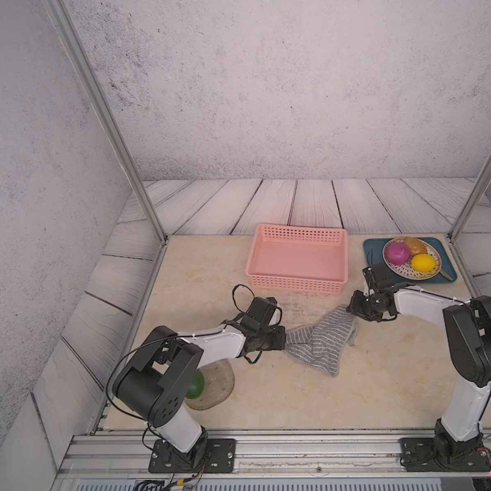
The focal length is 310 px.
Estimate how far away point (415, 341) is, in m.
0.95
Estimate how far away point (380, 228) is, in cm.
125.6
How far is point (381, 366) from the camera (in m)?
0.89
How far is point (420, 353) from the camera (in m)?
0.92
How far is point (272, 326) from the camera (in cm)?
80.8
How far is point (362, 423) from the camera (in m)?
0.80
